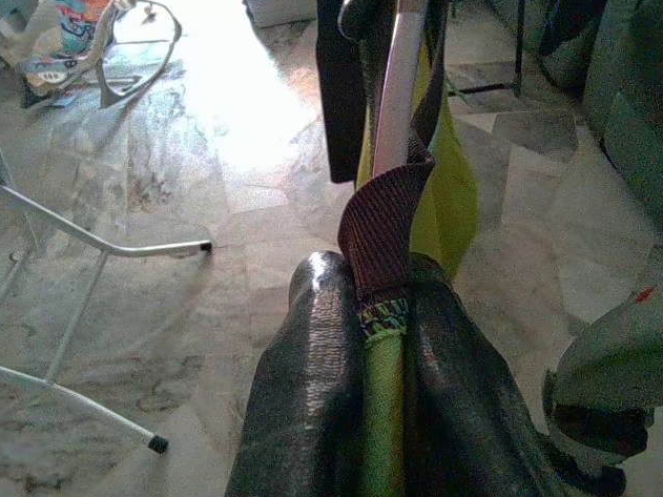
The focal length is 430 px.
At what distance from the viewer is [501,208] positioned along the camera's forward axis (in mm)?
1109

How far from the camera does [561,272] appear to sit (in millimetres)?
969

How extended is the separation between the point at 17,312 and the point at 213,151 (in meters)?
0.704

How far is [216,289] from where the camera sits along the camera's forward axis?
104.1 centimetres

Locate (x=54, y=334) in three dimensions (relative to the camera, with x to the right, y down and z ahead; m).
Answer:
(-0.667, 0.207, 1.021)

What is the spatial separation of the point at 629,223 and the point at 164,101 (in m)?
1.579

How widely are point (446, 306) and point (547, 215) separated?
3.750 ft

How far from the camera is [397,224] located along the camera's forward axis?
0.073m

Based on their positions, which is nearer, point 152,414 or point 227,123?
point 152,414

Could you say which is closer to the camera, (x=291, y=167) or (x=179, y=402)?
(x=179, y=402)

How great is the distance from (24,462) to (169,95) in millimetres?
1295

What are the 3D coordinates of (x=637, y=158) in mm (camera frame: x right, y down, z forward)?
(733, -217, 999)

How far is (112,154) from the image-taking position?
4.710 feet

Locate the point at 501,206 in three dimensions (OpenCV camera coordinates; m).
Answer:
(0.449, -0.111, 1.111)

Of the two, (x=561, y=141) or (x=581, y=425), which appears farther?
(x=561, y=141)

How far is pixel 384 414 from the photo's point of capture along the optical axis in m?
0.063

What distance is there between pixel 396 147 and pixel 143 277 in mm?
1129

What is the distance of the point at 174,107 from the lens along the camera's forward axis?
62.43 inches

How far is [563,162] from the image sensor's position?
1.179 m

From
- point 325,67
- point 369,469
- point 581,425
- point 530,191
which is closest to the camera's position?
point 369,469

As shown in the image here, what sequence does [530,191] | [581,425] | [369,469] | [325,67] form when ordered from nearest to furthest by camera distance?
[369,469] < [581,425] < [325,67] < [530,191]

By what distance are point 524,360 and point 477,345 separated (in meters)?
0.904

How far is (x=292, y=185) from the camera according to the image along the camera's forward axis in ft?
4.099
